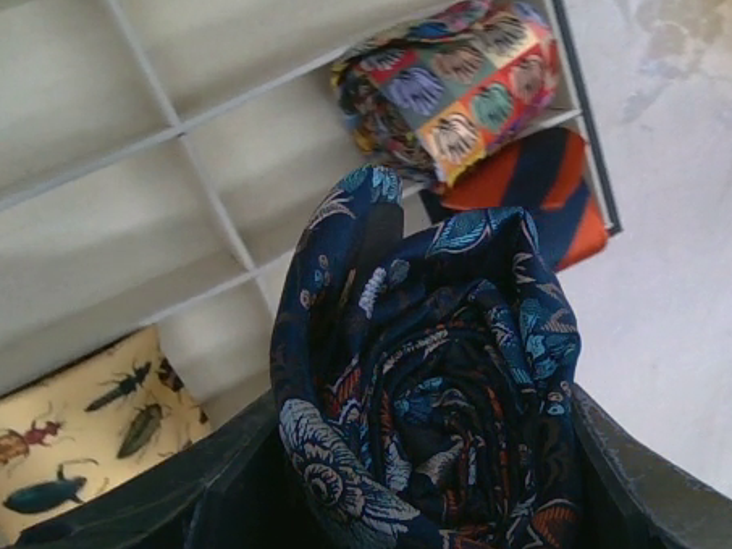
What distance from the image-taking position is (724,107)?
403mm

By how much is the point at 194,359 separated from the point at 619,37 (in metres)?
0.27

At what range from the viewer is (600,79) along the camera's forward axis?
367 mm

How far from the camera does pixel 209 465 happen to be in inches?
3.82

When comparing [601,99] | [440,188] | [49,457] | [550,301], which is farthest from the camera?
[601,99]

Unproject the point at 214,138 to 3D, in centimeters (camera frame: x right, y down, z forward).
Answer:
(-6.1, -5.7, 30.2)

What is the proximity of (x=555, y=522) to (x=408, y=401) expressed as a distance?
0.03 meters

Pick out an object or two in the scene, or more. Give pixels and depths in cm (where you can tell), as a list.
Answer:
- tan beetle coil (60, 441): 23.8 cm
- multicoloured coil (456, 84): 25.7 cm
- box (149, 78): 25.0 cm
- rolled navy floral tie (424, 370)
- orange-striped coil (529, 192)

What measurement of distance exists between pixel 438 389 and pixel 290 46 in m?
0.22

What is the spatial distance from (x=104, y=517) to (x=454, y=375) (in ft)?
0.20

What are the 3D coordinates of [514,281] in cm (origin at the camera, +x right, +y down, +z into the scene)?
(2.8, 0.1, 12.6)

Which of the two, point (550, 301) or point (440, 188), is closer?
point (550, 301)

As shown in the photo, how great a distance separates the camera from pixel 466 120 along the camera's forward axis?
257mm

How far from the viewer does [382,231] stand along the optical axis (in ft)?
0.42

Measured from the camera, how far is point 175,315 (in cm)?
31.1

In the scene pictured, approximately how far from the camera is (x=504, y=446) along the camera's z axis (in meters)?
0.11

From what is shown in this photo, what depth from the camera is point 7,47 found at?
272 millimetres

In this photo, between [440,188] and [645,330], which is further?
[645,330]
